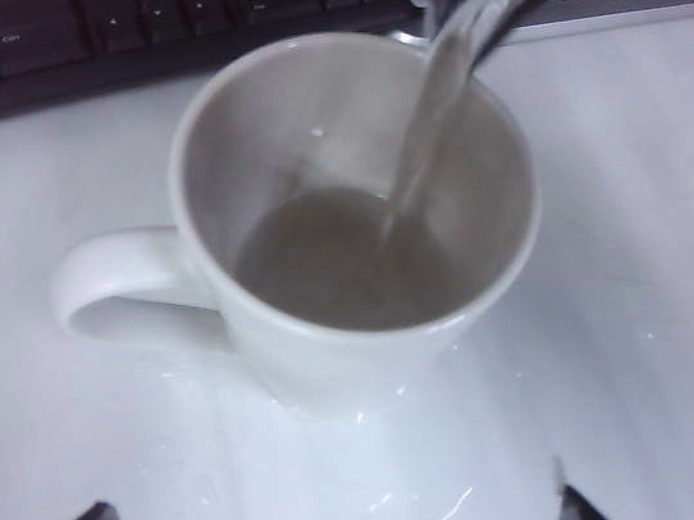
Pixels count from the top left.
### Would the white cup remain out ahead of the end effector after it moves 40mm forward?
Yes

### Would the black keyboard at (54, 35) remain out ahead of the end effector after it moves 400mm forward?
No

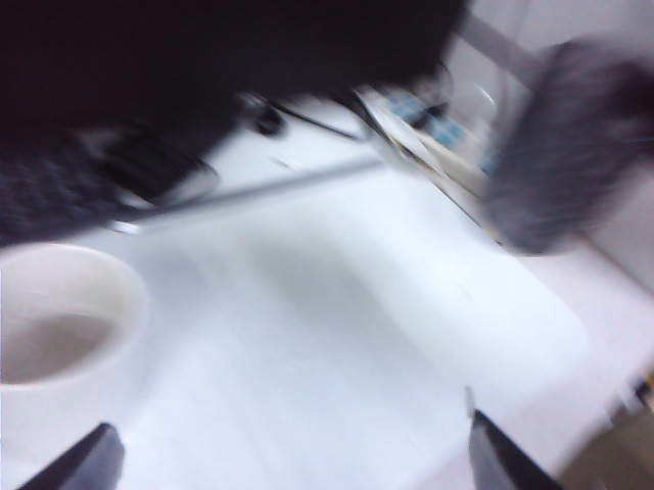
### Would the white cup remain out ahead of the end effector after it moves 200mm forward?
No

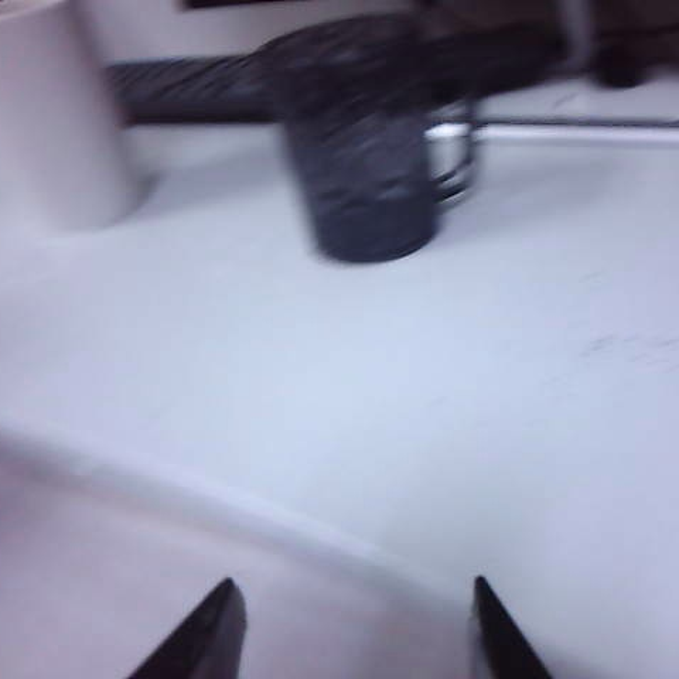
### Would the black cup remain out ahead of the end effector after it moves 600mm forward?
No

